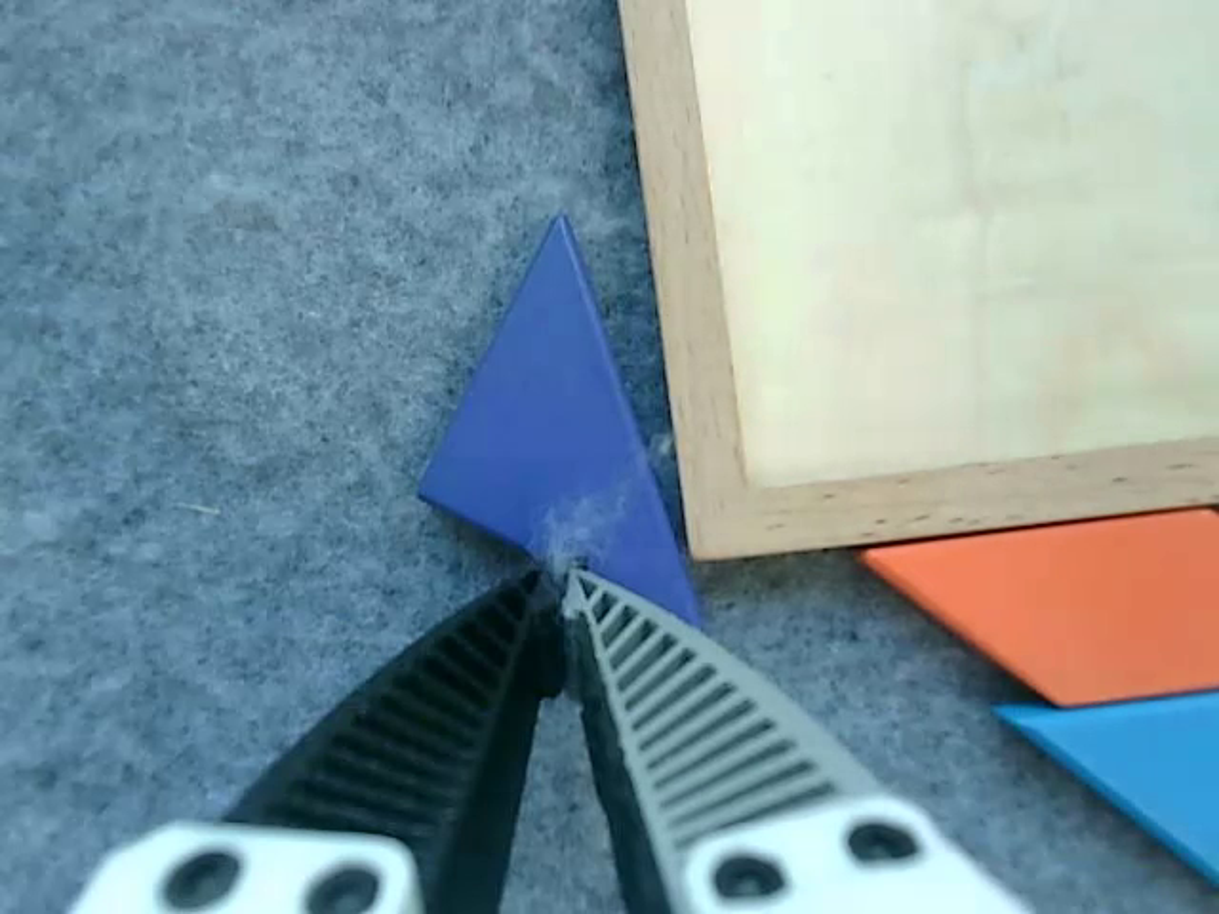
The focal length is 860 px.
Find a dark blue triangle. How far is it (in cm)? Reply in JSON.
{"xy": [547, 429], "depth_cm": 12.2}
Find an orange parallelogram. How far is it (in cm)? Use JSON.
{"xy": [1067, 600], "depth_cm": 11.3}
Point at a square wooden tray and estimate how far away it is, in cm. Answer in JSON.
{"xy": [667, 286], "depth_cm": 12.6}
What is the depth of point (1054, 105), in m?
0.126
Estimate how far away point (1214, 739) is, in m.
0.111
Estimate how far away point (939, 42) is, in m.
0.128
